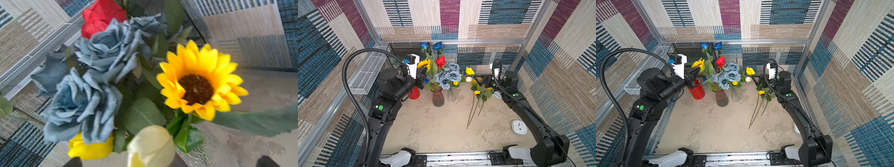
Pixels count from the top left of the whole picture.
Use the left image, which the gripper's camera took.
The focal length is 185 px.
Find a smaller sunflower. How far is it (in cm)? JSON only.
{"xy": [199, 86], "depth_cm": 16.9}
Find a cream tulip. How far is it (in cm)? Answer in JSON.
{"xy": [150, 152], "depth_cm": 13.6}
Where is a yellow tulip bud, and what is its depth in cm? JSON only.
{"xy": [88, 147], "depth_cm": 19.3}
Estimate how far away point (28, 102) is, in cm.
66.3
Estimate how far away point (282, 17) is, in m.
0.437
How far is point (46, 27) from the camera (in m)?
0.686
